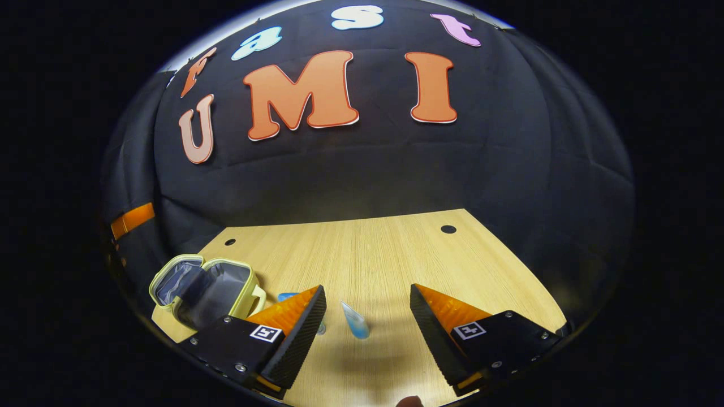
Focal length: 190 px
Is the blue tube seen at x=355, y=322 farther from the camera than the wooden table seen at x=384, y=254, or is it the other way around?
the wooden table

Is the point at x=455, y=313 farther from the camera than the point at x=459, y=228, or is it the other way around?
the point at x=459, y=228

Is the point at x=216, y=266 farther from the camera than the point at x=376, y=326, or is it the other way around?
the point at x=216, y=266

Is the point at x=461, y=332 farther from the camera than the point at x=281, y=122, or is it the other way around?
the point at x=281, y=122

